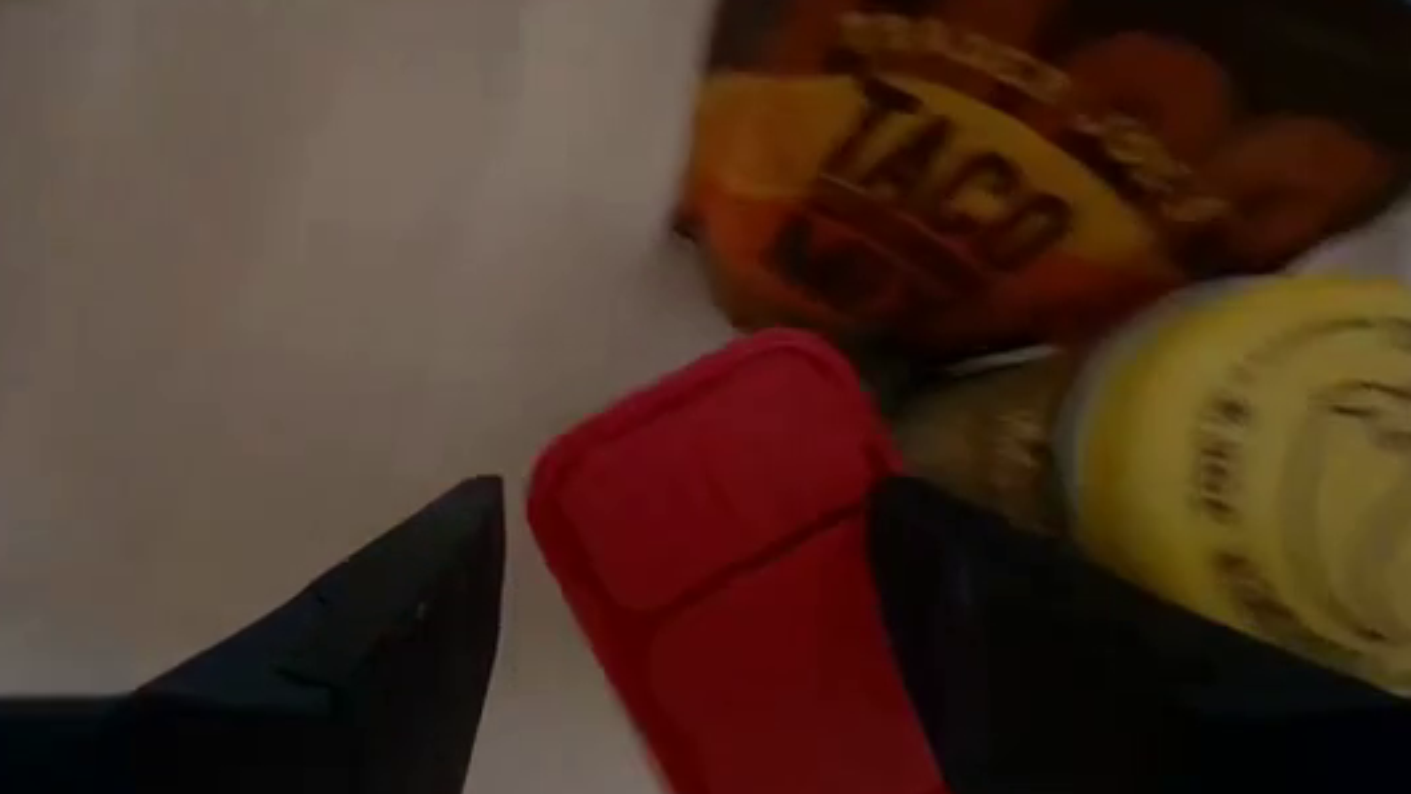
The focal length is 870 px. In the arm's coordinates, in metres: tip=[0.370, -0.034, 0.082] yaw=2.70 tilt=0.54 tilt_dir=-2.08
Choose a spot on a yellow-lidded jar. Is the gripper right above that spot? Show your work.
Yellow-lidded jar: pixel (1257, 414)
Spot straight below the gripper: (690, 518)
Error right in the picture ~ 0.053 m
Error up in the picture ~ 0.010 m
Picture right, in the arm's axes = (cos(yaw), sin(yaw)) = (cos(2.70), sin(2.70)) = (-0.904, 0.427)
Picture up, in the arm's axes = (-sin(yaw), cos(yaw)) = (-0.427, -0.904)
Move = error right * picture right + error up * picture up = 0.053 * (-0.904, 0.427) + 0.010 * (-0.427, -0.904) = (-0.052, 0.014) m
Goal = tip + move = (0.370, -0.034) + (-0.052, 0.014) = (0.318, -0.020) m
Distance to move = sqrt((-0.052)**2 + 0.014**2) = 0.054 m
Lined up (within 0.02 m)? 0.054 >= 0.02, so no
